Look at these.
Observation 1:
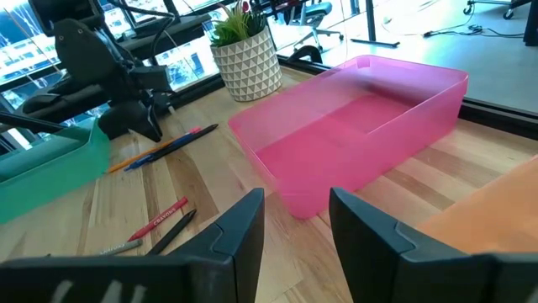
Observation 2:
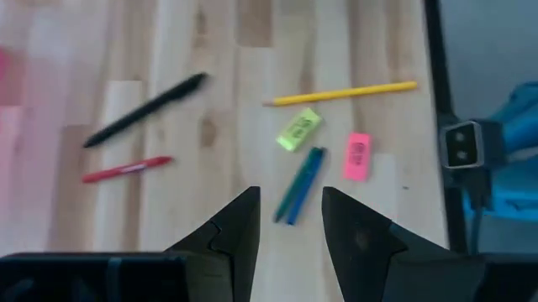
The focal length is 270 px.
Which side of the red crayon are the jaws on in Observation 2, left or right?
right
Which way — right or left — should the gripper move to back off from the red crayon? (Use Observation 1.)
right
